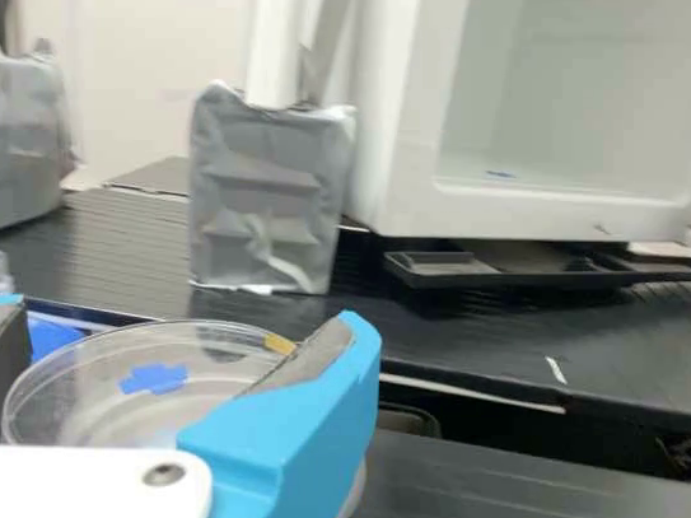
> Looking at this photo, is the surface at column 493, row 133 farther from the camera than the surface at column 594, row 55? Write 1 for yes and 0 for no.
1
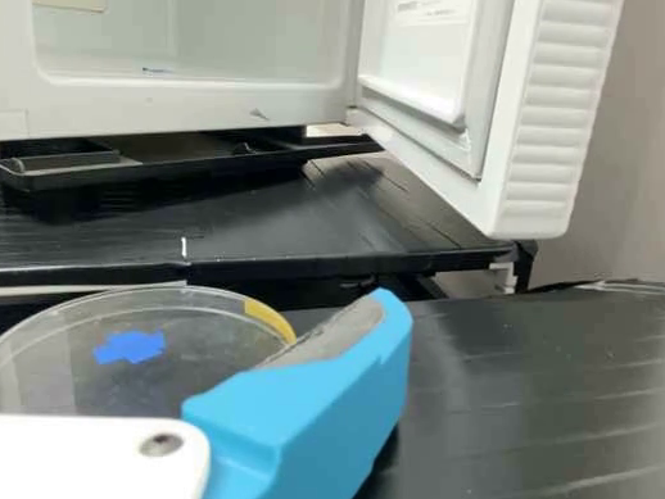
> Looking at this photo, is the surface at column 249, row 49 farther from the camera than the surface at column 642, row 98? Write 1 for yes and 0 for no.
1
